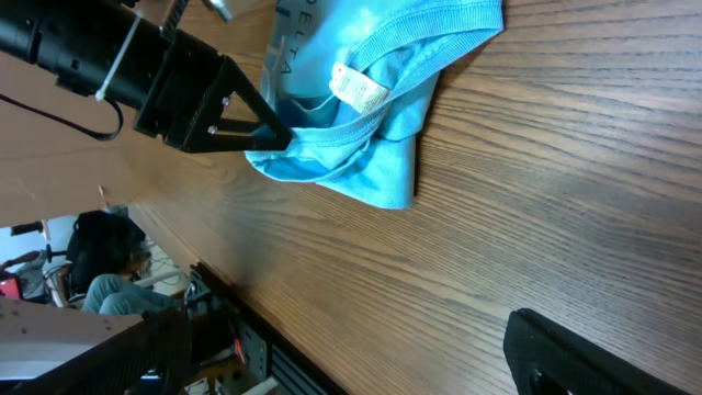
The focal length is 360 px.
Measured at the fingertips, my distance to the blue cloth near x=398, y=38 is twenty-one centimetres.
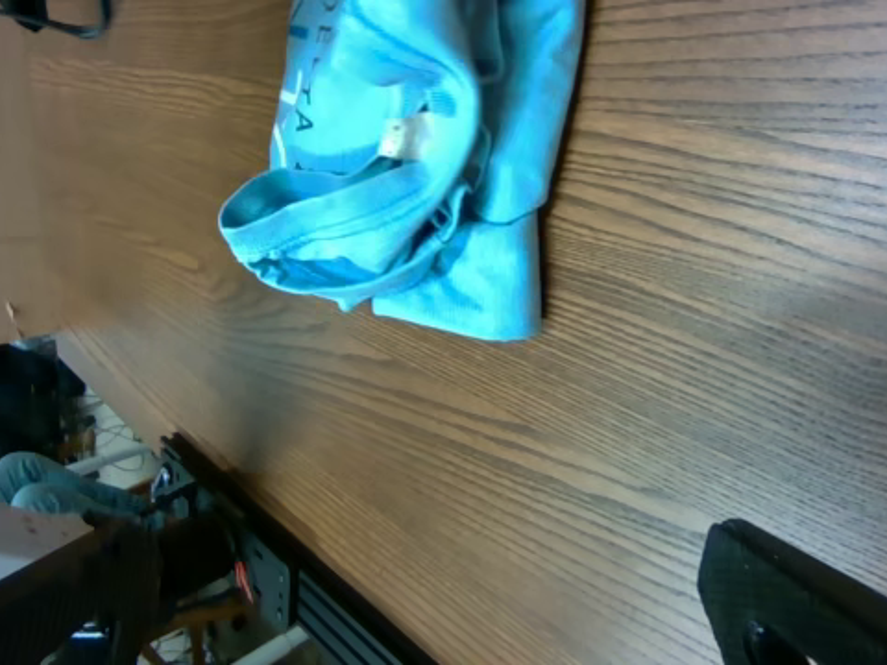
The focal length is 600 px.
Measured at the fingertips, my distance to the blue cloth near x=353, y=228 is twenty centimetres.
